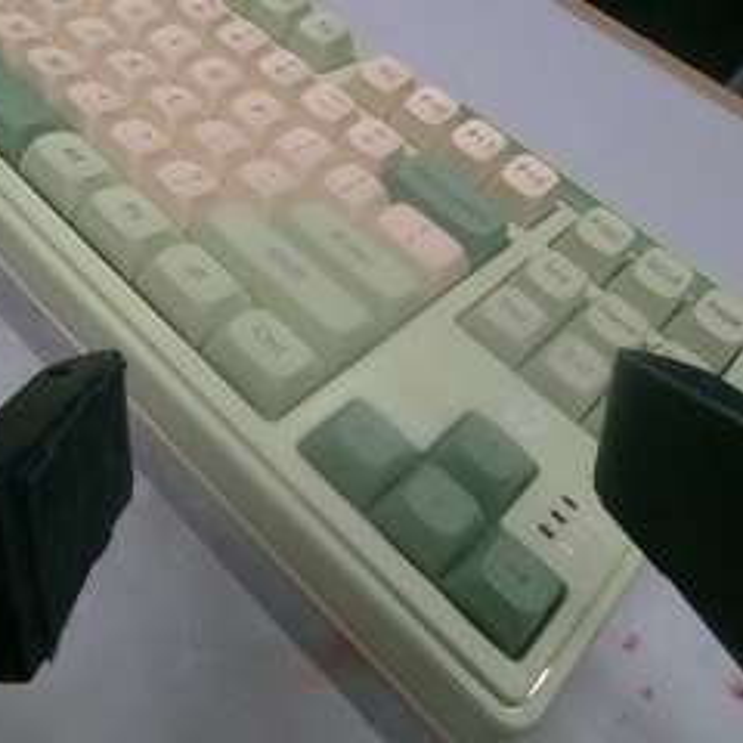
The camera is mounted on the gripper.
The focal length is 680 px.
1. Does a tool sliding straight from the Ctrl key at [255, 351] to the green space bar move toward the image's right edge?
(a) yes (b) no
b
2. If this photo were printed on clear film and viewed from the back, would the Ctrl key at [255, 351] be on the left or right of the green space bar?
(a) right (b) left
b
